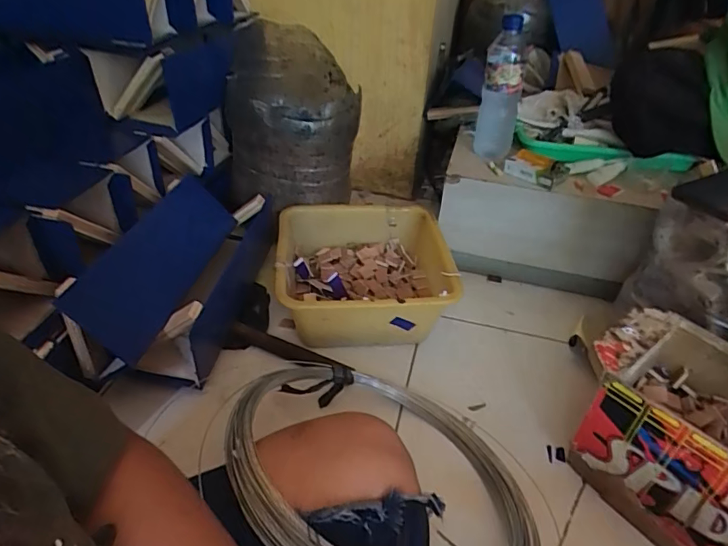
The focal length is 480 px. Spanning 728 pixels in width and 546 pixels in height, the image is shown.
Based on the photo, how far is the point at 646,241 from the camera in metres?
0.795

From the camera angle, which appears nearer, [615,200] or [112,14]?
[112,14]

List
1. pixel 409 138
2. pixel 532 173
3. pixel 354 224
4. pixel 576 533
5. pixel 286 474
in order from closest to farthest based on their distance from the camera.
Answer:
pixel 286 474 < pixel 576 533 < pixel 532 173 < pixel 354 224 < pixel 409 138

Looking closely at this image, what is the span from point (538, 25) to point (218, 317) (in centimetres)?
113.0

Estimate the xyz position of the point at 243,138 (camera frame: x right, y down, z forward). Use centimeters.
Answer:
(-20.4, -22.9, 81.8)

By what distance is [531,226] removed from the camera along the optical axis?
824 mm

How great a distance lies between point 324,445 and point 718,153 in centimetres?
76.9

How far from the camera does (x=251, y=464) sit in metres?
0.421

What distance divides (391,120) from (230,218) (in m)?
0.394

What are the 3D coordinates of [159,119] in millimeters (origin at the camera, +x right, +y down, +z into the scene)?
(-335, -251, 789)

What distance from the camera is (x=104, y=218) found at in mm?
685

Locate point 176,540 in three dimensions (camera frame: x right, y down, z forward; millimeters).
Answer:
(-104, 148, 267)

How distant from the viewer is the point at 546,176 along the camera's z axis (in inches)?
30.84

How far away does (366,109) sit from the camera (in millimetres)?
976

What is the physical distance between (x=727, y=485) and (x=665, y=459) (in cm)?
5.3

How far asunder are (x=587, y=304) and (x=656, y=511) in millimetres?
394

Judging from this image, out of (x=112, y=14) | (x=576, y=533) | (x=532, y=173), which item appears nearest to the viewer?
(x=576, y=533)

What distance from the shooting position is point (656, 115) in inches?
30.36

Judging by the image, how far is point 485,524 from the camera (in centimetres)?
54.5

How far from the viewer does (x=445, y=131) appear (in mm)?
1053

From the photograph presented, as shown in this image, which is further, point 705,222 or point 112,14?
point 112,14

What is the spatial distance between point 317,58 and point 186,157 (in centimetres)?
29.0

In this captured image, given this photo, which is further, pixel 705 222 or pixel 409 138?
pixel 409 138
